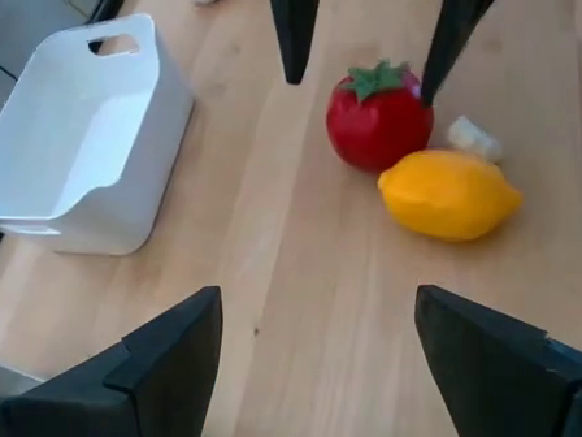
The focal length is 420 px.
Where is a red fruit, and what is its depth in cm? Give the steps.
Location: (381, 122)
Endpoints: (354, 68), (398, 160)
Apparent size = √((398 - 354)² + (160 - 68)²) = 102 px
True size ≈ 6.6 cm
Distance = focal length × true size / apparent size = 420 × 6.6 / 102 = 27.2 cm
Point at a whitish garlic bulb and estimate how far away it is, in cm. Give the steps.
Location: (470, 141)
Endpoints: (451, 126), (498, 161)
Apparent size = √((498 - 451)² + (161 - 126)²) = 59 px
True size ≈ 3.7 cm
Distance = focal length × true size / apparent size = 420 × 3.7 / 59 = 26.3 cm
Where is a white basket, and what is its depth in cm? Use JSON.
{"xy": [63, 186], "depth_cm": 41.6}
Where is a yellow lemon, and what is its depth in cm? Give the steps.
Location: (450, 195)
Endpoints: (381, 176), (512, 212)
Apparent size = √((512 - 381)² + (212 - 176)²) = 136 px
True size ≈ 7.6 cm
Distance = focal length × true size / apparent size = 420 × 7.6 / 136 = 23.5 cm
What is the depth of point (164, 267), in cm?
33.6
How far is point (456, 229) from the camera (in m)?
0.238
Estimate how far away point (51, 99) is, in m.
0.404
